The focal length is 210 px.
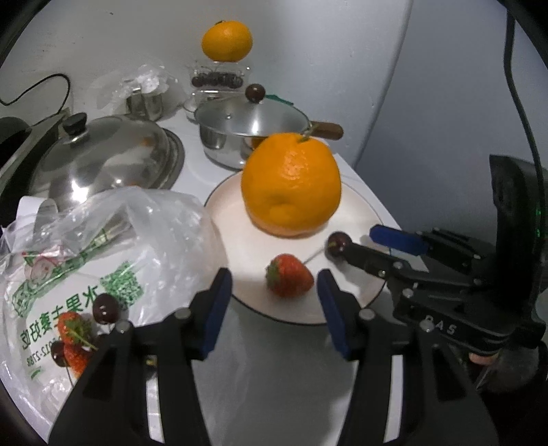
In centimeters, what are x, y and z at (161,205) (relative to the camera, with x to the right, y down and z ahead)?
(-7.9, -1.2, 13.5)

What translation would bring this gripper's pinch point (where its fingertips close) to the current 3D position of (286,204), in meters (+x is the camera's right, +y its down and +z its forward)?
(0.010, -0.048, 0.029)

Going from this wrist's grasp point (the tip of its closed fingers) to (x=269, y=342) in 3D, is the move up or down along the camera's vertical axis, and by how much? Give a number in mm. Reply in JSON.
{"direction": "down", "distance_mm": 60}

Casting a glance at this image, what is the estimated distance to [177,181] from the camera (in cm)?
25.2

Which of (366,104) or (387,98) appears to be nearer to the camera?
(387,98)

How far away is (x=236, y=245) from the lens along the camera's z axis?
191 mm

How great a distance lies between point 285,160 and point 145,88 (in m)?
0.339

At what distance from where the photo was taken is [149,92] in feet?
0.938

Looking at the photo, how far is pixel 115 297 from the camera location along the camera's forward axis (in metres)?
0.129

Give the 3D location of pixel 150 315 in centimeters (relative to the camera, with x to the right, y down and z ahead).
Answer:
(-10.1, 7.7, 13.9)

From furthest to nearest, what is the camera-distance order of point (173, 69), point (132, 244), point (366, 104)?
1. point (366, 104)
2. point (173, 69)
3. point (132, 244)

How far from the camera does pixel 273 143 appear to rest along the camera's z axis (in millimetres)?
164

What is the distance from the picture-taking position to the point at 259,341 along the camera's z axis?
0.477 feet

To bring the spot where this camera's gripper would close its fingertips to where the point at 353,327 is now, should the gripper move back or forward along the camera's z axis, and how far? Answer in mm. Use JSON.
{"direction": "back", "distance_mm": 58}

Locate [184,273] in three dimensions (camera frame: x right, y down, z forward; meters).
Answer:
(-0.056, 0.032, 0.122)

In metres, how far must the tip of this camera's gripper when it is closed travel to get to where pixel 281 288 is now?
0.023

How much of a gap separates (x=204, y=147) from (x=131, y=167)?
0.106 metres

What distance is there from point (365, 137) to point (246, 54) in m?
0.593

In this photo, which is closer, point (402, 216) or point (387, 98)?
point (387, 98)

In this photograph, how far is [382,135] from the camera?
0.433 metres

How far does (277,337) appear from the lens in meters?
0.150

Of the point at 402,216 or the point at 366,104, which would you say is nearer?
the point at 402,216

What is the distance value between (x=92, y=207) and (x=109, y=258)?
0.063 m

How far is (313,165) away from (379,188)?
1.395ft

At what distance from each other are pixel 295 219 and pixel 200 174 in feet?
0.544

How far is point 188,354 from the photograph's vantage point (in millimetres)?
62

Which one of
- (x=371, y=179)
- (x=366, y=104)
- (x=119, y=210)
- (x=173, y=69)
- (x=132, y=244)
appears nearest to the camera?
(x=119, y=210)
